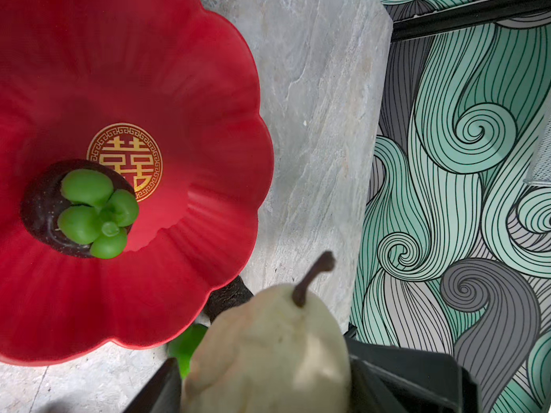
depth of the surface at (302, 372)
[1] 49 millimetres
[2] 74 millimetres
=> [2]
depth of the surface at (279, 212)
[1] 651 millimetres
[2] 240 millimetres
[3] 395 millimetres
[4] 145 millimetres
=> [3]
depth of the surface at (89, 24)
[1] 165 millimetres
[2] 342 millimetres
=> [1]
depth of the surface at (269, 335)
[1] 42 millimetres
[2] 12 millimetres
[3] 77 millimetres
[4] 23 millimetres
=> [3]
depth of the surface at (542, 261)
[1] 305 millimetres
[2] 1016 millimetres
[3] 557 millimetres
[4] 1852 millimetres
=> [3]
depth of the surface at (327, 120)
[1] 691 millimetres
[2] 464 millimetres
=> [2]
